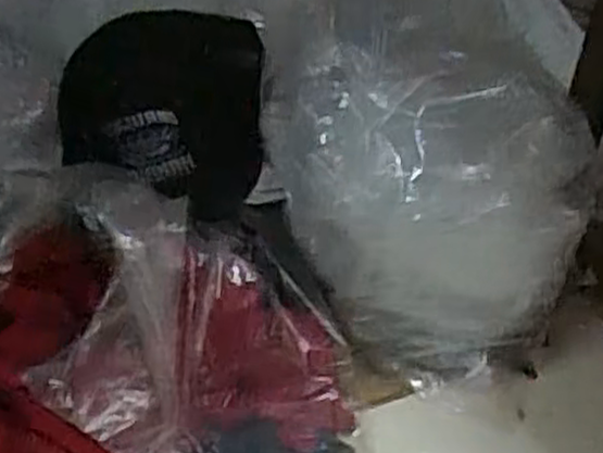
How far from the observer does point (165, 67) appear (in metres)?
0.82

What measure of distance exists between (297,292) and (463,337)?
0.456 ft

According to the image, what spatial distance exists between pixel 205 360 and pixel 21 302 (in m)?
0.15

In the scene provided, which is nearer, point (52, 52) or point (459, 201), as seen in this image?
point (459, 201)

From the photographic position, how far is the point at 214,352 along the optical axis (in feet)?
2.08

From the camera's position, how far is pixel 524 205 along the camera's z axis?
23.93 inches

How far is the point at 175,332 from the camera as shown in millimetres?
616

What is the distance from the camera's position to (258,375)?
0.65 meters

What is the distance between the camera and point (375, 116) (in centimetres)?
61.1

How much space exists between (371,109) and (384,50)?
6.2 cm

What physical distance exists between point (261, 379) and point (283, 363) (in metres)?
0.02

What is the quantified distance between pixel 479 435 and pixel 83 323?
1.074 feet

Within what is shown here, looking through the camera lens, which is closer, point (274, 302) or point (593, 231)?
point (274, 302)

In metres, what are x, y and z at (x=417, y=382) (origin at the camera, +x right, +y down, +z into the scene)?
(0.097, 0.131, 0.713)

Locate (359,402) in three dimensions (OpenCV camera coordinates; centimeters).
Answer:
(4.6, 14.1, 68.3)

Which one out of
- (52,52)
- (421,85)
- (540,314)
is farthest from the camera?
(52,52)

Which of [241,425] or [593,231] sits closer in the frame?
[241,425]

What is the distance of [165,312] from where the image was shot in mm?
611

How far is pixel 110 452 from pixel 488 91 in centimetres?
36.0

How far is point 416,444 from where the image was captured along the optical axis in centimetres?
70.6

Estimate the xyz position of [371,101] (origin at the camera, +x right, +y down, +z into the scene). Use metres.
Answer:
(0.049, -0.087, 0.606)

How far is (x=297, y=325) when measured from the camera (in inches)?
26.52

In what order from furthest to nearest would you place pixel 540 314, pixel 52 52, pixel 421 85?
pixel 52 52 > pixel 540 314 > pixel 421 85
